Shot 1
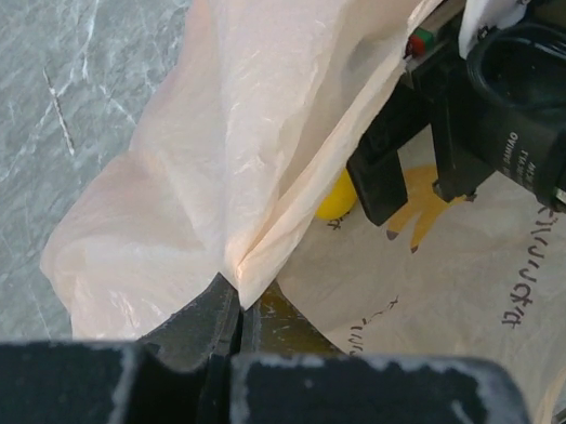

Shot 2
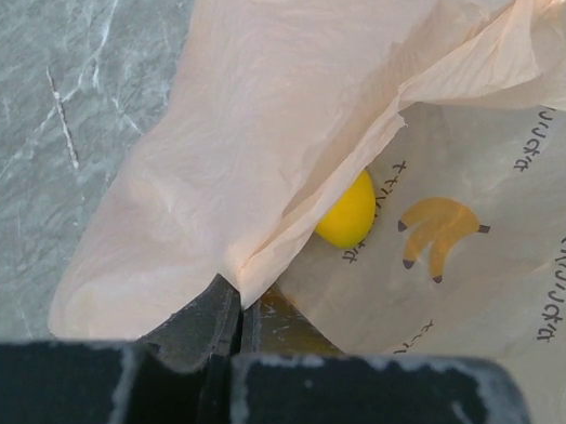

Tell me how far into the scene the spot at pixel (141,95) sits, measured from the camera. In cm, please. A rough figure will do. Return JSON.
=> {"result_cm": 40}
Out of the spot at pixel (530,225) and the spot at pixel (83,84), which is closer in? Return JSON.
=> {"result": "spot at pixel (530,225)"}
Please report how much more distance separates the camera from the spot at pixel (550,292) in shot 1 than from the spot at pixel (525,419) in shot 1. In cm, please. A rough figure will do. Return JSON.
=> {"result_cm": 24}
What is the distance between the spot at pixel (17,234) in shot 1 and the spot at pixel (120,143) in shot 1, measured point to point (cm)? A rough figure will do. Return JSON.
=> {"result_cm": 14}
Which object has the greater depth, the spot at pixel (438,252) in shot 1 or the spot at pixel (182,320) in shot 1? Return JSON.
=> {"result": "spot at pixel (438,252) in shot 1"}
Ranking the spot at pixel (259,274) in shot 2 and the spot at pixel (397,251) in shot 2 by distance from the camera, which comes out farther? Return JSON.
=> {"result": "spot at pixel (397,251) in shot 2"}
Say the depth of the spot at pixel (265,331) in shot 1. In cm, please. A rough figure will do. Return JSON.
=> {"result_cm": 8}
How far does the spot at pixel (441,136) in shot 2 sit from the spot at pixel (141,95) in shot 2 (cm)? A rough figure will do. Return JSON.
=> {"result_cm": 25}
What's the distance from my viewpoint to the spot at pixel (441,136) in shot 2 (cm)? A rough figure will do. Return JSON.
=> {"result_cm": 34}
